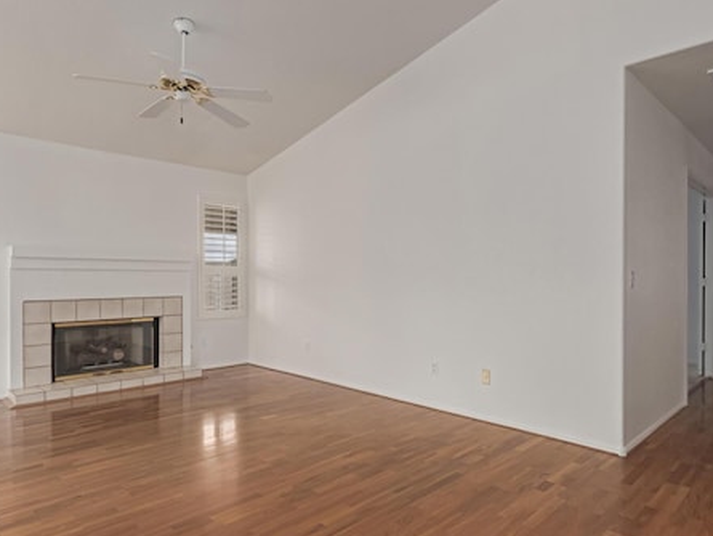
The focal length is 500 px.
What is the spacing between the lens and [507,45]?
412 centimetres

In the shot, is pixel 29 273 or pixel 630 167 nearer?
pixel 630 167

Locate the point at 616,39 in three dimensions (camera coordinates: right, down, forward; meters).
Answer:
(1.82, -1.59, 3.42)

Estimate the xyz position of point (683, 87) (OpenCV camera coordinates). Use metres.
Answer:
(2.47, -1.36, 3.65)

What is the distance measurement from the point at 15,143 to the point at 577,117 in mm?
5447

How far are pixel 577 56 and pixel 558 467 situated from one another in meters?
2.92

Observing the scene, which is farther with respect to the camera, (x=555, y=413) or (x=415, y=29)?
(x=415, y=29)

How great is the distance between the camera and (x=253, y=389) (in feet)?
18.4

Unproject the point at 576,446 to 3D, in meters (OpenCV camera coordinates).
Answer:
(1.61, 1.30, 3.55)

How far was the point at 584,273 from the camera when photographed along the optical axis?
11.8 feet

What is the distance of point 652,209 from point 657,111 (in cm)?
79

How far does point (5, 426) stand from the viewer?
4.40 m

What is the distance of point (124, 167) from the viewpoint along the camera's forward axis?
20.1 ft

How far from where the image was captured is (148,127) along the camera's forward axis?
5507 mm

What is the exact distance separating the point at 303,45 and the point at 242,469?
3.42 meters

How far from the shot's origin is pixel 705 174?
16.8ft

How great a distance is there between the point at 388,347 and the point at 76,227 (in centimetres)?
372

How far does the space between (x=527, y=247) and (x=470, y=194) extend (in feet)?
2.45

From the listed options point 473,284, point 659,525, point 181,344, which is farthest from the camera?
point 181,344

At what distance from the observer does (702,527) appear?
2.39 m

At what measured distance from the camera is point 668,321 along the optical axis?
4.19m

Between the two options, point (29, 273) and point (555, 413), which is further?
point (29, 273)

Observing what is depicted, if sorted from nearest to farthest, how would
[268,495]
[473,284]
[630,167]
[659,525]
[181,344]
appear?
[659,525] < [268,495] < [630,167] < [473,284] < [181,344]
